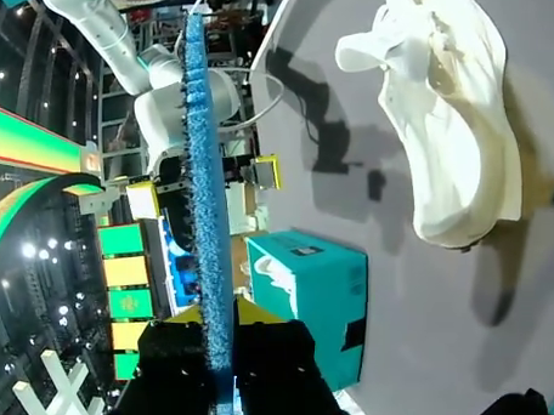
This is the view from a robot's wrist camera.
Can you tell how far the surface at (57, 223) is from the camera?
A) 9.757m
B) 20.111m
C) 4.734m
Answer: C)
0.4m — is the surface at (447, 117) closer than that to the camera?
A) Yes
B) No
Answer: A)
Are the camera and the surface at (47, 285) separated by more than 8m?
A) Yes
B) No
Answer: B)
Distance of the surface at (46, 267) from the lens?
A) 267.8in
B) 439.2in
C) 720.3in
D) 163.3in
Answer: D)
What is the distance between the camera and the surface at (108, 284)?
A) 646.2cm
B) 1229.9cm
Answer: A)
